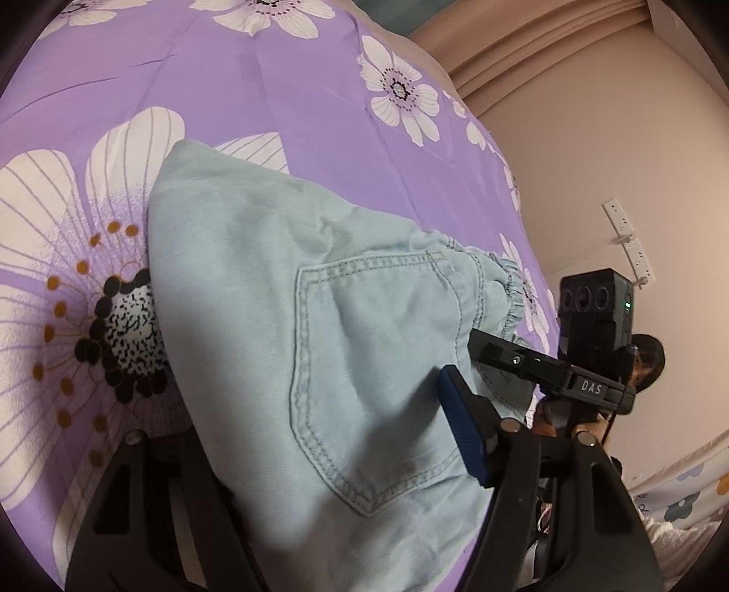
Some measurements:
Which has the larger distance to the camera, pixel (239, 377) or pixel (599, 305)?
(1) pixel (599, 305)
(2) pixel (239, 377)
(1) pixel (599, 305)
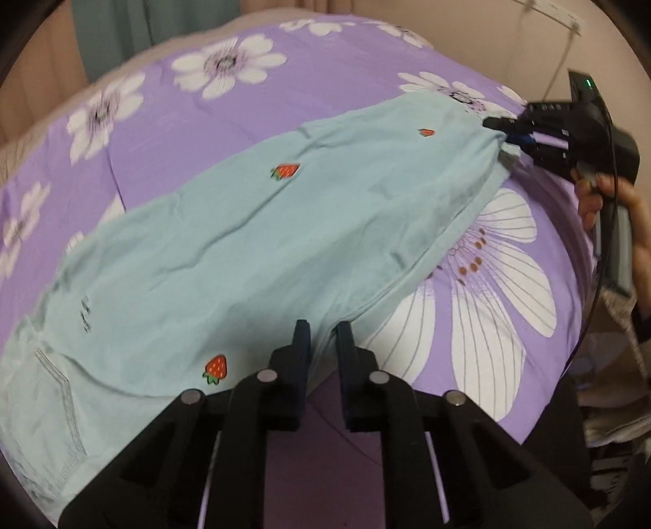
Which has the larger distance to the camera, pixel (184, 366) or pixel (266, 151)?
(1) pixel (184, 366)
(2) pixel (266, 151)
(2) pixel (266, 151)
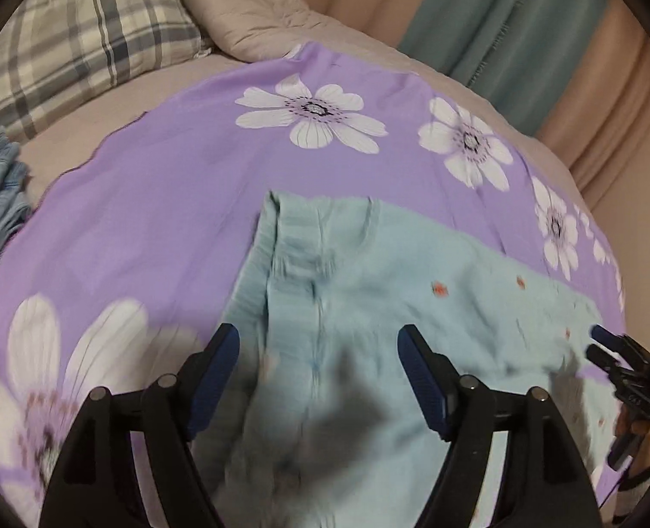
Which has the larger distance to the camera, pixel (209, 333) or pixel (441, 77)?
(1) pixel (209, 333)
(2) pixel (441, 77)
(2) pixel (441, 77)
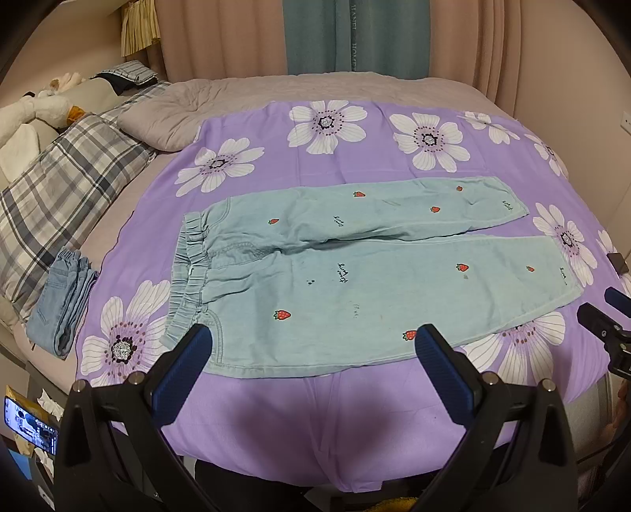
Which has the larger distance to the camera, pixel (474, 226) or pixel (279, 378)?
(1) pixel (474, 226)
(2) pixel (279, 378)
(1) pixel (474, 226)
